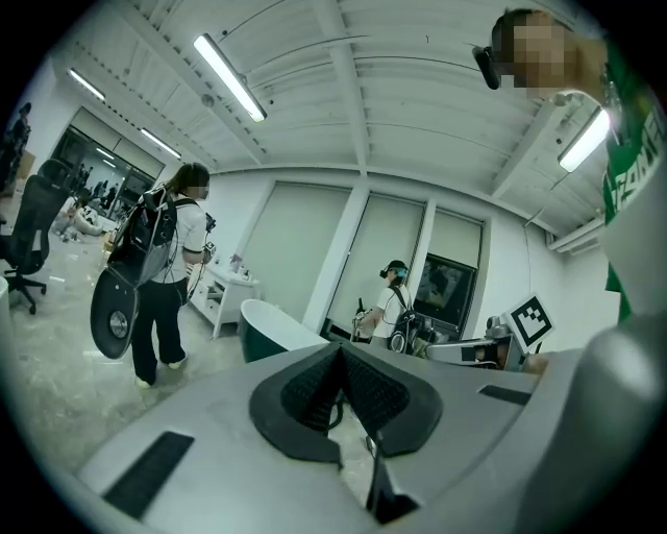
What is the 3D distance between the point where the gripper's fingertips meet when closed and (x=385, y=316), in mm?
1318

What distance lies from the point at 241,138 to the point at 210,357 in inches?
115.81

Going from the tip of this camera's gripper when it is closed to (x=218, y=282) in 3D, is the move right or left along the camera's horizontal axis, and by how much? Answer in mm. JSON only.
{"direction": "left", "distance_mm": 1409}

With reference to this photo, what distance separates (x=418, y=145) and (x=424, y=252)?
1.225m

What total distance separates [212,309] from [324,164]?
2425mm

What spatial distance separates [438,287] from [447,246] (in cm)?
51.8

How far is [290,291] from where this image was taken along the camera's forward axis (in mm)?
2059

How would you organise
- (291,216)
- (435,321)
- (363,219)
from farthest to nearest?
(291,216)
(363,219)
(435,321)

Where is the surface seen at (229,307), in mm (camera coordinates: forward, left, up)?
(1684, 1280, -482)

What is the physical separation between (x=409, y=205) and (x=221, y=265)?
2.895 m

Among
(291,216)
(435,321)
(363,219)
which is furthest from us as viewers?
(291,216)

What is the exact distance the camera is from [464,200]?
1.536 meters

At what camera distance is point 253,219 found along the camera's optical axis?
2.436 meters

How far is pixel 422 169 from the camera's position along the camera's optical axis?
5.189 feet

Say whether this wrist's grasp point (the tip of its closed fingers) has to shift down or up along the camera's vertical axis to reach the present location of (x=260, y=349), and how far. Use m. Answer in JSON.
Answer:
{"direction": "down", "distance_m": 0.598}

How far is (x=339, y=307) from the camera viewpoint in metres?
1.880

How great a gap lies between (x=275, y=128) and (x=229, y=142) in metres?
1.244

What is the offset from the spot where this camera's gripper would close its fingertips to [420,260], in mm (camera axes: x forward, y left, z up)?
(1467, -920, 135)

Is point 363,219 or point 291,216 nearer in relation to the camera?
point 363,219

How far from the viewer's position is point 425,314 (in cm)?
165.5

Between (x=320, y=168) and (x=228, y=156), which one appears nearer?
(x=320, y=168)

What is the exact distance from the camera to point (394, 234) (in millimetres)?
1891

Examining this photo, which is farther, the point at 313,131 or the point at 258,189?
the point at 258,189

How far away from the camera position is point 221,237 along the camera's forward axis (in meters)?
2.459

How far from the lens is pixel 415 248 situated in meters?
1.781

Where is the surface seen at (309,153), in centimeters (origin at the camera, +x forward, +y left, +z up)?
(211.7, 39.9, 177.3)

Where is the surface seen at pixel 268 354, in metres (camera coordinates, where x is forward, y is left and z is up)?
(1.083, 0.517, -0.674)
